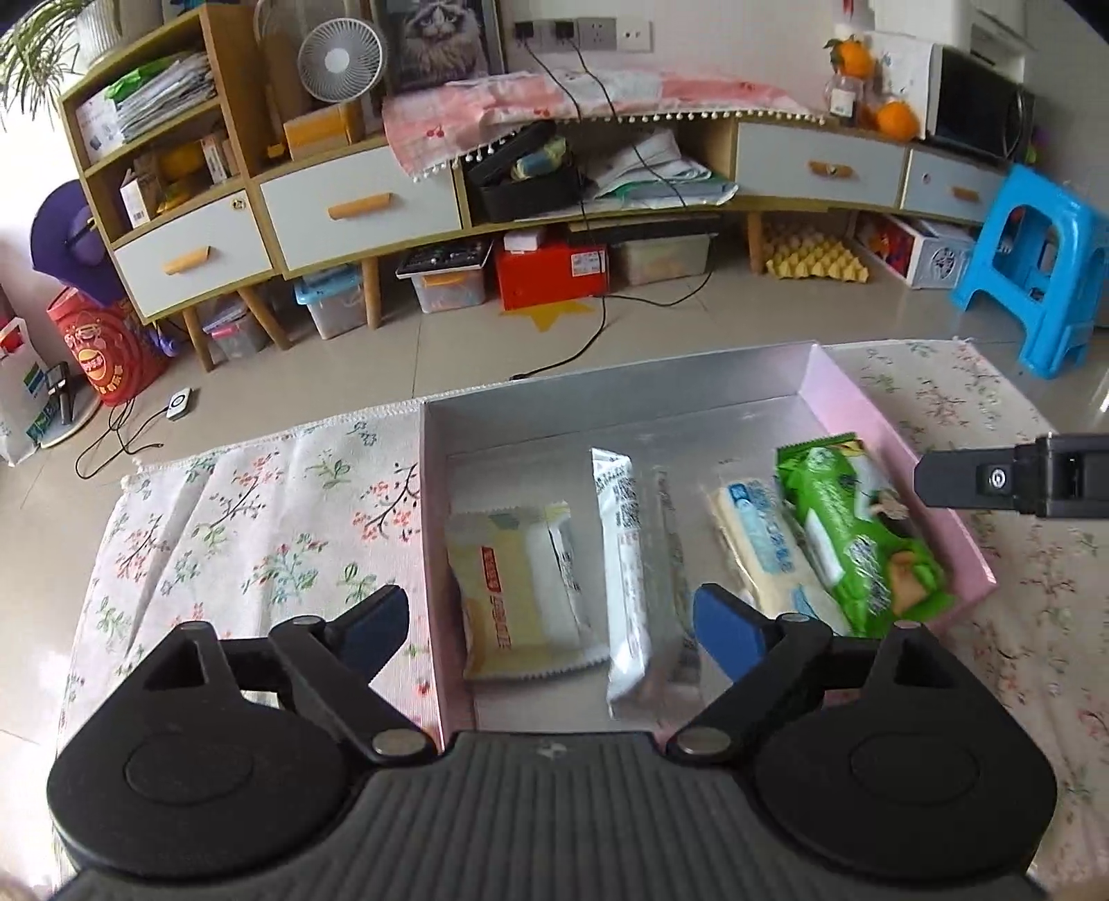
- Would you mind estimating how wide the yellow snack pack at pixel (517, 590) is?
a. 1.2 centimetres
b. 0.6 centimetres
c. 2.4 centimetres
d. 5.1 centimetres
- d.
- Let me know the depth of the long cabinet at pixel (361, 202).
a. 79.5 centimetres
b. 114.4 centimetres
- a.
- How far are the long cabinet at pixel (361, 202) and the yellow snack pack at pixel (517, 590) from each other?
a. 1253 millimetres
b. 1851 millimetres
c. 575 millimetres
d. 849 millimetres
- d.
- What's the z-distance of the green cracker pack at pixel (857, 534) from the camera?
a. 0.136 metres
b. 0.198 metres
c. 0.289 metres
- b.
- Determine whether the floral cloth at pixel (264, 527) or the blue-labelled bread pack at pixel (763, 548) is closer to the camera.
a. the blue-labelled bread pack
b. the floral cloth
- a.
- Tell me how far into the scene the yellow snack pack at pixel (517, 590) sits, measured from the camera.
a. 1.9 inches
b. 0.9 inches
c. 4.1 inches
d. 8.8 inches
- d.
